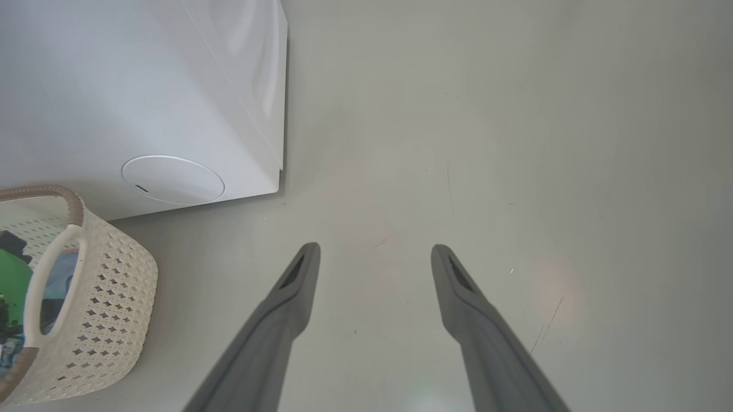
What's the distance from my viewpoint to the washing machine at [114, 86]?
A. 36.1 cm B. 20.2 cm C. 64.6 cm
B. 20.2 cm
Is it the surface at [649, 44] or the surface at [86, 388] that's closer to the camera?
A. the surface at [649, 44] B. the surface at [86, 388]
B. the surface at [86, 388]
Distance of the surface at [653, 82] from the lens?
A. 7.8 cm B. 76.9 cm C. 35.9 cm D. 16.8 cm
C. 35.9 cm
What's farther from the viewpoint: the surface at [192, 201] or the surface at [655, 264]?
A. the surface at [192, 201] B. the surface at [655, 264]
A. the surface at [192, 201]
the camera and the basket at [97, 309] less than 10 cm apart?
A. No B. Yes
A. No
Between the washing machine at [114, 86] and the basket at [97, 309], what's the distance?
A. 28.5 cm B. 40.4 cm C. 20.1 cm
C. 20.1 cm
